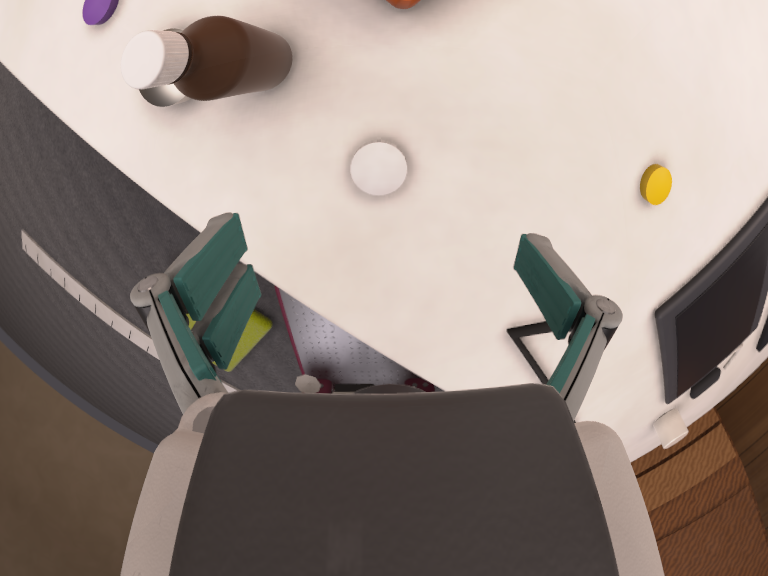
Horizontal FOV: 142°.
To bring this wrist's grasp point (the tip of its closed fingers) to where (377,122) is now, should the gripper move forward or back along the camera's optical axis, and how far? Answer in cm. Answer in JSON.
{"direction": "forward", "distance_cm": 6.4}

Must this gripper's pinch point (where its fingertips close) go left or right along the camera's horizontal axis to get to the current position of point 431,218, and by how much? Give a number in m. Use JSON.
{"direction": "right", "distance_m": 0.038}

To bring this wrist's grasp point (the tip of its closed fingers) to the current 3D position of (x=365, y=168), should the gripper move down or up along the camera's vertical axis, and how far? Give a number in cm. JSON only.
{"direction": "up", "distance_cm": 6.7}

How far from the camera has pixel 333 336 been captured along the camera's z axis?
104.6 centimetres

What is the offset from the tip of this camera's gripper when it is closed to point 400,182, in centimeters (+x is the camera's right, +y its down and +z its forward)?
(1.2, -6.0, 8.2)

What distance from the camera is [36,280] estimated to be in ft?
3.767

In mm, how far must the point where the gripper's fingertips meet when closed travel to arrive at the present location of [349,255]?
135

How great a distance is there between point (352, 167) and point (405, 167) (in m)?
0.037

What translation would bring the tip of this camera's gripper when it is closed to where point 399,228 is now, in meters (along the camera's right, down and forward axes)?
(0.013, -0.032, 0.116)

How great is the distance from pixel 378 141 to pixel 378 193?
0.126 ft

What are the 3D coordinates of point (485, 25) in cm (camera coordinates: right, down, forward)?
(6.8, -17.7, 14.9)

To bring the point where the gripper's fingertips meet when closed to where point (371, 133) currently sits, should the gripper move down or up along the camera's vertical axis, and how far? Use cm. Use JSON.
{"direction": "up", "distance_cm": 9.3}

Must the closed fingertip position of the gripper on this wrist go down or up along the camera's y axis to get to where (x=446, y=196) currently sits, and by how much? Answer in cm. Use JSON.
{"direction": "up", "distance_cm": 5.5}

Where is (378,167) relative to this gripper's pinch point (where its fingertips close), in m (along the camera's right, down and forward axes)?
(-0.004, -0.067, 0.071)

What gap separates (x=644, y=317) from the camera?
32.2 centimetres

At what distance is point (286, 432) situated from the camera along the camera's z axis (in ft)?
0.067

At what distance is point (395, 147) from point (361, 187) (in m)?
0.038

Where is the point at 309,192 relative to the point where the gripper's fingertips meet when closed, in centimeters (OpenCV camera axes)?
(-5.7, -5.8, 9.6)

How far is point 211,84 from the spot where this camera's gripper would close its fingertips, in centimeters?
10.9

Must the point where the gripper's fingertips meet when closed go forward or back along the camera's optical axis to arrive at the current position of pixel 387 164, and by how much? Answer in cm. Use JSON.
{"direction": "forward", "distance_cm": 7.0}
